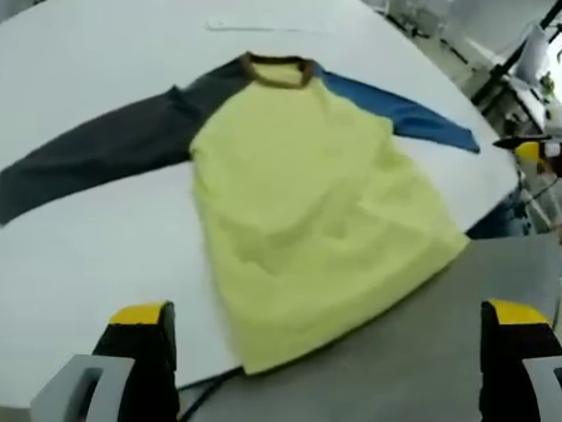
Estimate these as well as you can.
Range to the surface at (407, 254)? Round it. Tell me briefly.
The surface at (407, 254) is at a depth of 12 inches.
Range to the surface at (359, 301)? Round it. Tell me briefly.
The surface at (359, 301) is at a depth of 10 inches.
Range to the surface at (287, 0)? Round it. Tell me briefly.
The surface at (287, 0) is at a depth of 25 inches.
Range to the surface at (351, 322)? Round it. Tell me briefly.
The surface at (351, 322) is at a depth of 10 inches.
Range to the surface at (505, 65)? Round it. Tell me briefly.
The surface at (505, 65) is at a depth of 23 inches.
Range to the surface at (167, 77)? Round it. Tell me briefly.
The surface at (167, 77) is at a depth of 14 inches.
